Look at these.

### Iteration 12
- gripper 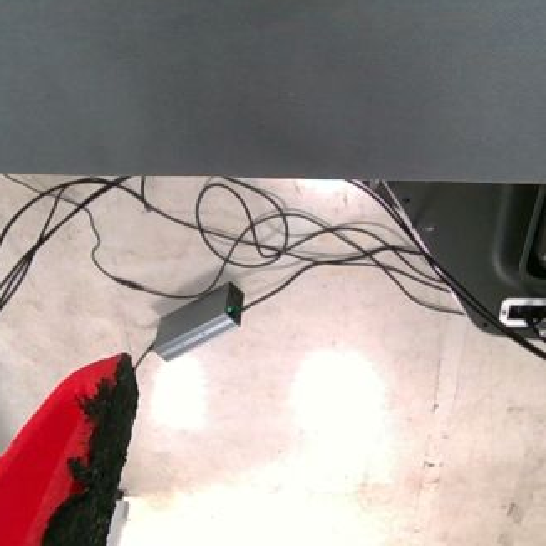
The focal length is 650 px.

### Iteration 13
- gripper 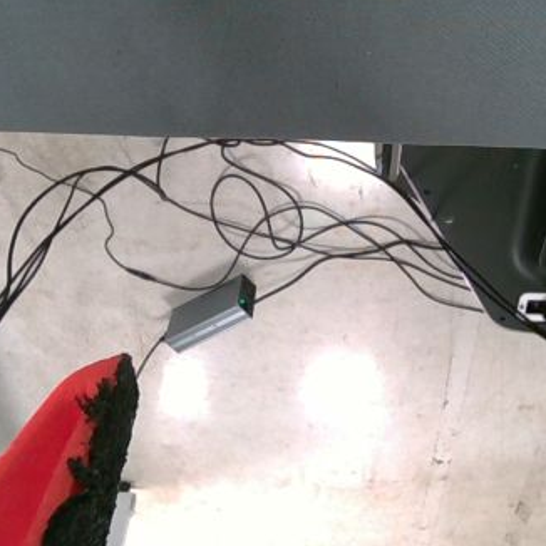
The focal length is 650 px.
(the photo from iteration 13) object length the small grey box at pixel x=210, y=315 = 0.24 metres.
